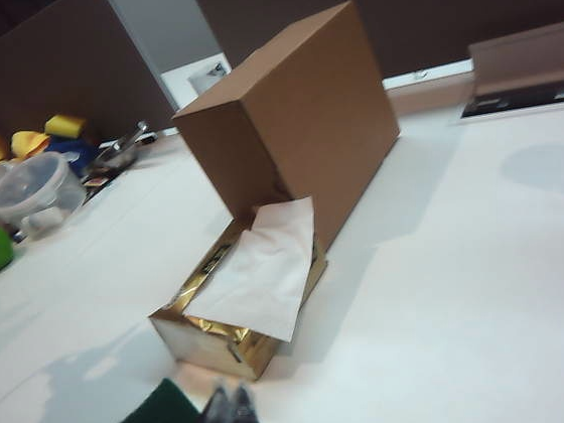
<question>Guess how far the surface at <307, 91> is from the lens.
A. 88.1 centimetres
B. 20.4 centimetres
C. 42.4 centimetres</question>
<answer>C</answer>
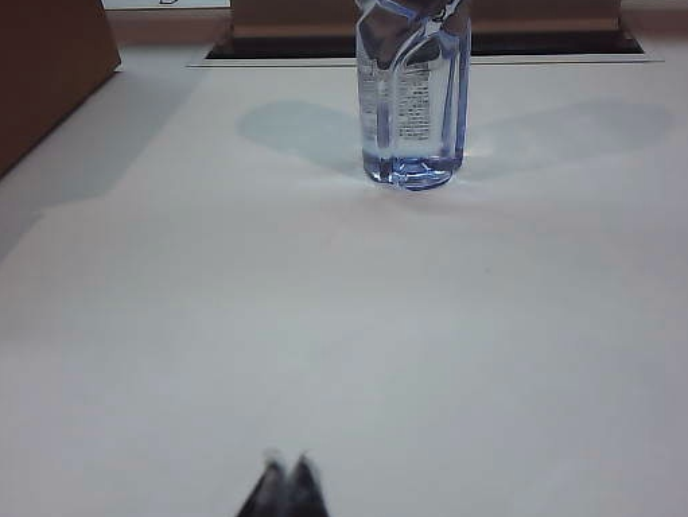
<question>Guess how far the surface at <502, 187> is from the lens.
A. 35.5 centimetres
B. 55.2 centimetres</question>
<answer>A</answer>
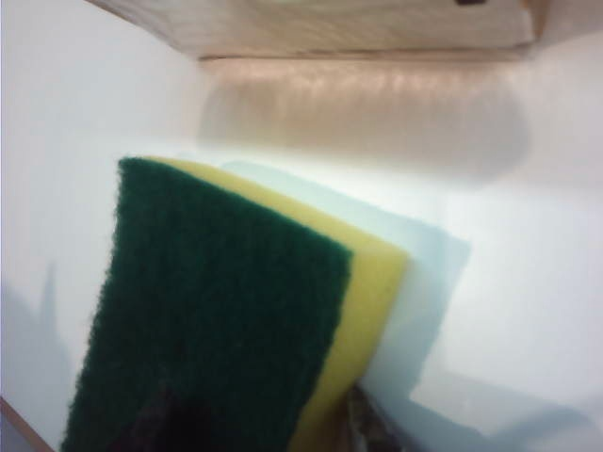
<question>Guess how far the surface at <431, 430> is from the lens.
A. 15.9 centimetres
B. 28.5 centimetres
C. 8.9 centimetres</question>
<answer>C</answer>
